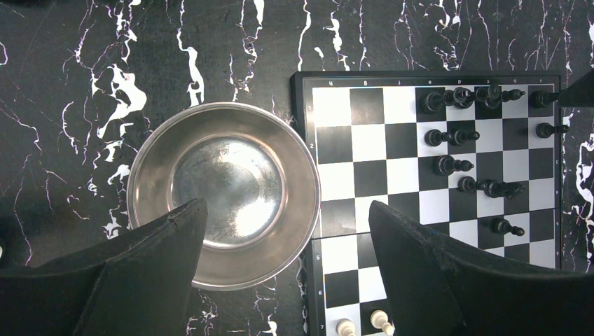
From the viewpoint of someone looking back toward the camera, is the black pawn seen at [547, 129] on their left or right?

left

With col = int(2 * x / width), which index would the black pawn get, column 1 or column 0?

column 1

